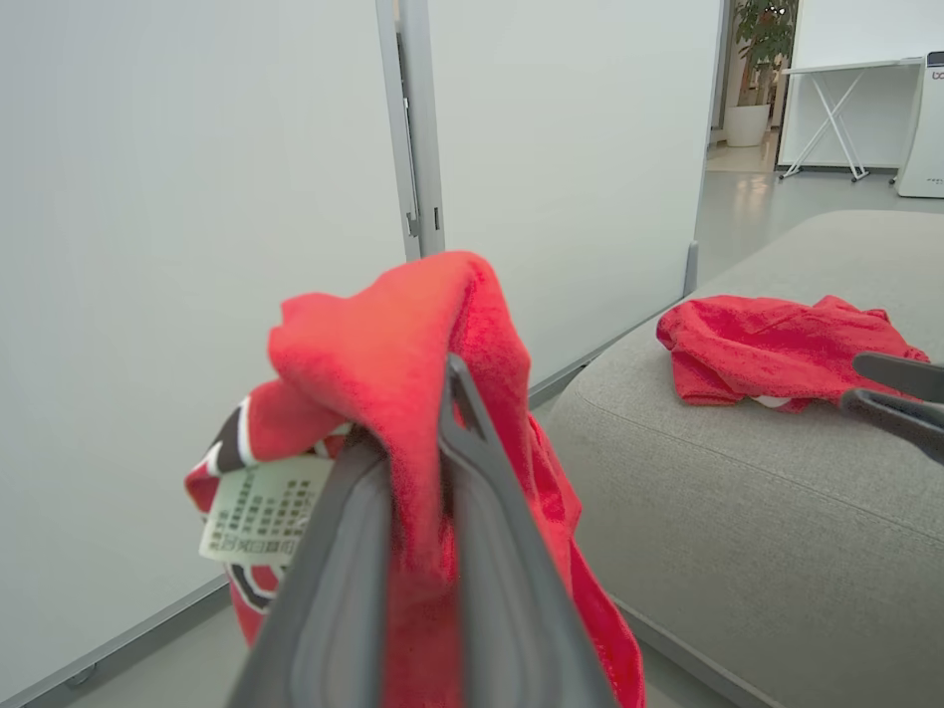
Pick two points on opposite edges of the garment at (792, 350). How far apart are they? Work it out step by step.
Actual size ≈ 10.1 cm
Opposite edges: (792, 302), (792, 411)
Size in pixels = 411 - 302 = 109 px
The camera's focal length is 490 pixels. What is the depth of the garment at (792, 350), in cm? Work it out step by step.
Distance from the camera = focal length × actual size / size in pixels = 490 × 10.1 / 109 = 45.4 cm
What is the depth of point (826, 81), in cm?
302.2
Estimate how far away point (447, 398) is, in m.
0.092
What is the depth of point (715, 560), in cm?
42.8
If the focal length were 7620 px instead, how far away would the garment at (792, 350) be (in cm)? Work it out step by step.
Distance from the camera = focal length × actual size / size in pixels = 7620 × 10.1 / 109 = 706.1 cm
